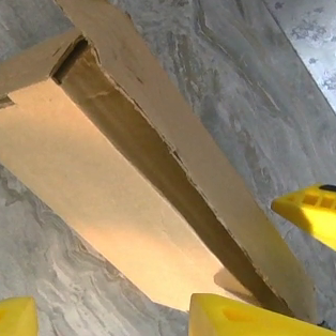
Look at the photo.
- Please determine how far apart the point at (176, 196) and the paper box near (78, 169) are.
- about 2.6 in
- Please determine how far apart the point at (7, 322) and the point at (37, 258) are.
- about 11.8 in
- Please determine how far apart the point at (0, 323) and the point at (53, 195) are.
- about 10.5 in
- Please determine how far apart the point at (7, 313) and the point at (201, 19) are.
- about 19.8 in
